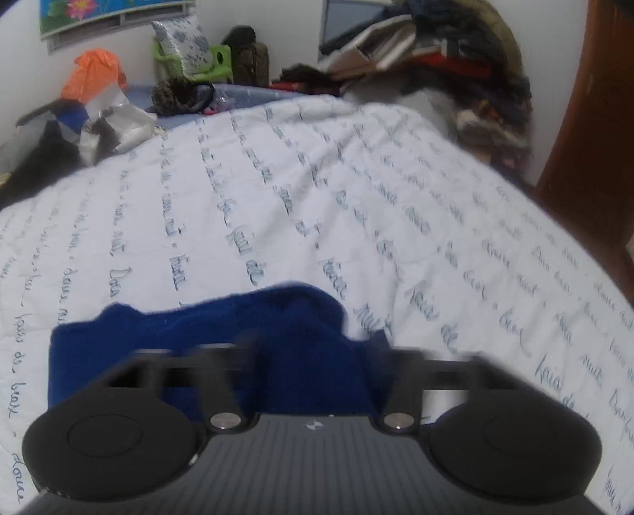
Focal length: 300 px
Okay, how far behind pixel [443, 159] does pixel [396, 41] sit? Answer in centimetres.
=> 62.3 centimeters
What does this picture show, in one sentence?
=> A black gripper is in front of a dark blue cloth on a bed in a cluttered room, with clothes piled up at the back.
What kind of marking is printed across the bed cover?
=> Rows of dark cursive writing
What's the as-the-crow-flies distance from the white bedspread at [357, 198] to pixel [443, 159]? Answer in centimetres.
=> 22.4 centimeters
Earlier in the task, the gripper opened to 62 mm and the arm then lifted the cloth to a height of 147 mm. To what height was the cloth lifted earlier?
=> 147 mm
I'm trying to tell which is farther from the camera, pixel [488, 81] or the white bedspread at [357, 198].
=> pixel [488, 81]
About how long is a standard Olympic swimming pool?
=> An Olympic swimming pool is 50 metres long.
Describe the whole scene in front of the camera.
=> A bed with a white cover printed with dark handwriting-style words fills most of the view, and a dark blue cloth lies on it near the gripper. Behind it are a large pile of clothes, a green plastic chair holding a patterned cushion, and some bags, including an orange one. A brown door stands at the right, and the black gripper is at the bottom.
